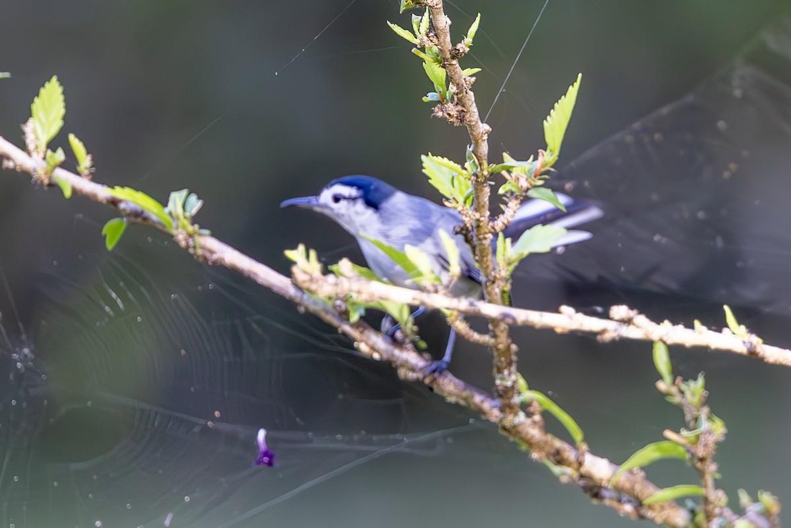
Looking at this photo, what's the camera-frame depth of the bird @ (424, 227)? 33.7 centimetres
